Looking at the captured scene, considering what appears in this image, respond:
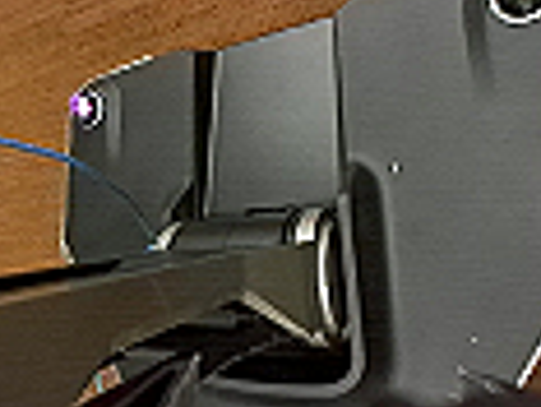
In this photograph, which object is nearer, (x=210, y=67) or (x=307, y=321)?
(x=307, y=321)

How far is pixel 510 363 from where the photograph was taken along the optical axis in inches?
14.32

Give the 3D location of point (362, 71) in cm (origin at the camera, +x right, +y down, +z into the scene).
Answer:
(9.7, -13.9, 43.8)

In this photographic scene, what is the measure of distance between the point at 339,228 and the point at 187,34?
2.060ft

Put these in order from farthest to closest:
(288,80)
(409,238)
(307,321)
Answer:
1. (288,80)
2. (409,238)
3. (307,321)

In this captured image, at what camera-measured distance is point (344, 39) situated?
45.2cm

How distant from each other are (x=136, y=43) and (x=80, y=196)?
0.422 metres

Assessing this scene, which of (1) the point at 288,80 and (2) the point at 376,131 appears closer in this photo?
(2) the point at 376,131

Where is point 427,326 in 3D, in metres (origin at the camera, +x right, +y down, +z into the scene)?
(0.144, 0.112, 0.384)

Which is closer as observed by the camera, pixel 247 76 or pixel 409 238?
pixel 409 238

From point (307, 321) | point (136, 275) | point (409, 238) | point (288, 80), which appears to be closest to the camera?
point (136, 275)

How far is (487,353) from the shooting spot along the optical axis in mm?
370

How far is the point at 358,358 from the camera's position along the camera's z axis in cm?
38.3

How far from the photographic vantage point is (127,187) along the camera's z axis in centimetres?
56.5

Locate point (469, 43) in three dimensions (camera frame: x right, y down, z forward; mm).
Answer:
(190, -153, 399)

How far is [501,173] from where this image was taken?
377mm

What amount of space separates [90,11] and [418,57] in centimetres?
77.6

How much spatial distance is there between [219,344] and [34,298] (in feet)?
0.530

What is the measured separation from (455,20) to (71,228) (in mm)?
552

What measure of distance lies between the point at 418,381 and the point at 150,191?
380 millimetres

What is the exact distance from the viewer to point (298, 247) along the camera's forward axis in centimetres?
33.2

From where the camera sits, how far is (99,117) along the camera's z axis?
0.591 metres

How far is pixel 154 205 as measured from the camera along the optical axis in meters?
0.542
